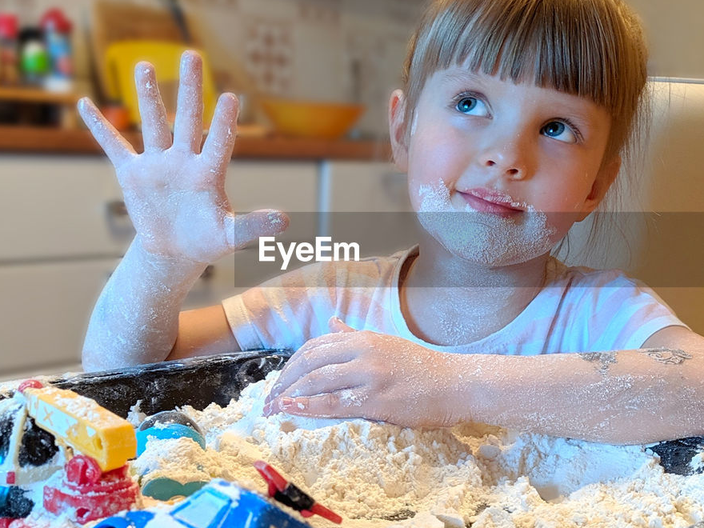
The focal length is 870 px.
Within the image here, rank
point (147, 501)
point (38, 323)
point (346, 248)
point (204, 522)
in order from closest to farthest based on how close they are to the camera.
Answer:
point (204, 522) < point (147, 501) < point (346, 248) < point (38, 323)

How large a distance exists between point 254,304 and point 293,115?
147 centimetres

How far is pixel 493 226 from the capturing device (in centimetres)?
70

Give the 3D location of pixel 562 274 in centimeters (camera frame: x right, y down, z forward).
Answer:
(20, 1, 82)

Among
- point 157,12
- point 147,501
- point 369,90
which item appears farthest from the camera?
point 369,90

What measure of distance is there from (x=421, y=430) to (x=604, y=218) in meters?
0.38

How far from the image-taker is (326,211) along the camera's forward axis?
2.03 metres

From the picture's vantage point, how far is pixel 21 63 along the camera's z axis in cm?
196

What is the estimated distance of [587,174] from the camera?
0.72 metres

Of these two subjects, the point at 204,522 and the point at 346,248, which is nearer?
the point at 204,522

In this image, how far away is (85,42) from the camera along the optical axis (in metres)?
2.12

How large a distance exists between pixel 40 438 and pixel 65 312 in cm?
146

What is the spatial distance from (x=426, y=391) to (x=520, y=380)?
0.07 metres

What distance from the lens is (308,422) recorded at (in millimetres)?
558

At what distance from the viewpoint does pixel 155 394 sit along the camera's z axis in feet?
2.10

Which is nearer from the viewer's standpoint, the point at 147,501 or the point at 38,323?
the point at 147,501

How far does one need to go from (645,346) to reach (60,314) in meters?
1.35

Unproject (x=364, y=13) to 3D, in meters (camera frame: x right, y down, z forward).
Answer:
(0.04, -0.78, 2.67)

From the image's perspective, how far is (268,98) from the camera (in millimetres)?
2481

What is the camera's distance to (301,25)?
256 cm

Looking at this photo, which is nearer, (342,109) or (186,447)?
(186,447)

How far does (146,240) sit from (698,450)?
409 millimetres

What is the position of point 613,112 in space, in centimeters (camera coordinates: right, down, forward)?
(22, -13, 72)
